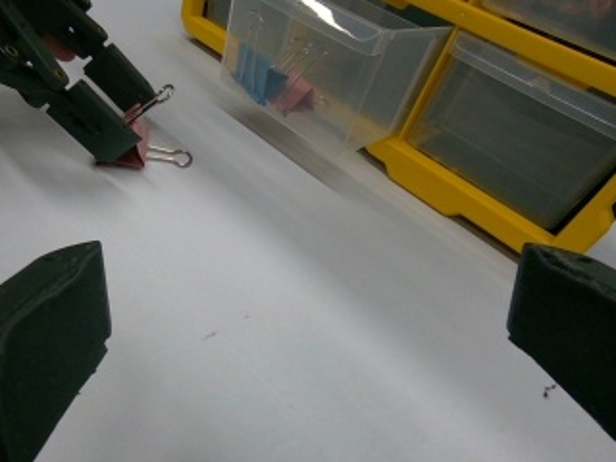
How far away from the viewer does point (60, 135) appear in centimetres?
23.3

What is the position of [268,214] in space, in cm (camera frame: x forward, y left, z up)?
(24.1, 2.3, 0.9)

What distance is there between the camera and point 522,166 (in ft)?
0.898

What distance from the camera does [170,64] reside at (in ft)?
1.172

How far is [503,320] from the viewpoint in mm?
237

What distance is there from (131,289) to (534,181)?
24.5 centimetres

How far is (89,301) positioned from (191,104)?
266mm

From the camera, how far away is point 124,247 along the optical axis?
0.613 ft

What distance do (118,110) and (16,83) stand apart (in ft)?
0.335

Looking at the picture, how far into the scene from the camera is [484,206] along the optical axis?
285mm

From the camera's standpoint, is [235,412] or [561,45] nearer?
[235,412]

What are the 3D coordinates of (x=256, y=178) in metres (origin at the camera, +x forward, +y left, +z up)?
(0.266, 0.033, 0.034)

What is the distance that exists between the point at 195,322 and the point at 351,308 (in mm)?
76

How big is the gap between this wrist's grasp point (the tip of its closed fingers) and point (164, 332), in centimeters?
8.2

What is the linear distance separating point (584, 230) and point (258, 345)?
20.6 cm

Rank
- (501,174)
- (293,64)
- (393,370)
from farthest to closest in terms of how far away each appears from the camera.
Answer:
(501,174)
(293,64)
(393,370)

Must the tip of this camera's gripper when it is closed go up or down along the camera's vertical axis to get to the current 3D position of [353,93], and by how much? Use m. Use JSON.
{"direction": "up", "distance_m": 0.085}

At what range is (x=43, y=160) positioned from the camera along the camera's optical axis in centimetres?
21.2

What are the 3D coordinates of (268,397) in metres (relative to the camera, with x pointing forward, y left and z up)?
(0.156, 0.015, -0.062)

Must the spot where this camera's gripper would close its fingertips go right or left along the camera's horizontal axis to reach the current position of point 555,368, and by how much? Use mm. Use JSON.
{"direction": "right", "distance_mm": 50}

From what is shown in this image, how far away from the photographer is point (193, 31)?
15.66 inches

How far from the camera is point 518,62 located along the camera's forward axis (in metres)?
0.251

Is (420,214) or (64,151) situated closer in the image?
(64,151)

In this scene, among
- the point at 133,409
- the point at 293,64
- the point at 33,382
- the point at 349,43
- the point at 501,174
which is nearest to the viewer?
the point at 33,382

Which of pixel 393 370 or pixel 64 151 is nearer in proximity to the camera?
pixel 393 370

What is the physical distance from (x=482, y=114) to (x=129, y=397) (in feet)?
0.840

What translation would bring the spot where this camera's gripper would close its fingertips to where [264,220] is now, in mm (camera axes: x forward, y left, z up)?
(123, 24, 12)
